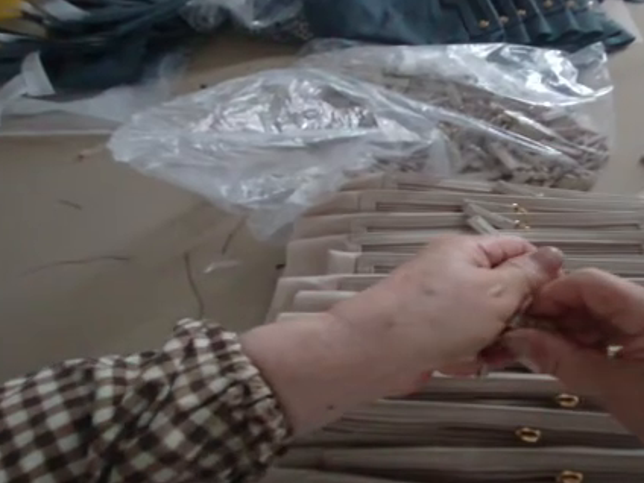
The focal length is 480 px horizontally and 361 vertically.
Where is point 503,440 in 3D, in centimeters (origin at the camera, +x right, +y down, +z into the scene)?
(9.6, 13.7, 24.9)

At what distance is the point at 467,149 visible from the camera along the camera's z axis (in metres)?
0.399

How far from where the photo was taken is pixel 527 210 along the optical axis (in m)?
0.338

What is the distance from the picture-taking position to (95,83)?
0.596 metres

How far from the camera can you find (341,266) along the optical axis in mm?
344

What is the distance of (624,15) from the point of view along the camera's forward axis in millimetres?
514

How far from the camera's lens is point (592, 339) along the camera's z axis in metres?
0.220

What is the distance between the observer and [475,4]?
490 millimetres

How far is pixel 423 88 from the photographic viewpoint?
0.433 m

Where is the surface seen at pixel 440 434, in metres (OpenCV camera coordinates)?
(0.065, 0.135, 0.258)

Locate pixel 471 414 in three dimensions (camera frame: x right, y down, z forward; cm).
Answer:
(8.3, 12.4, 25.9)

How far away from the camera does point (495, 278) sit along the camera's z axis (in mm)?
197
